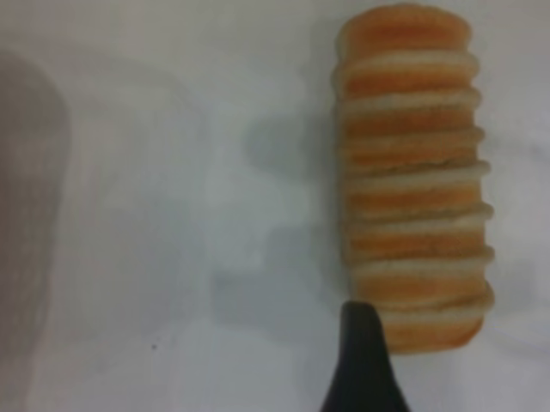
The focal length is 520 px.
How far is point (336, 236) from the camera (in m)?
0.249
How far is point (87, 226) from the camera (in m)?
0.238
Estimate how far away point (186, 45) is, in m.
0.241
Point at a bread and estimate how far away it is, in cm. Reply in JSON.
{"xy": [412, 172], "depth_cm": 21.1}
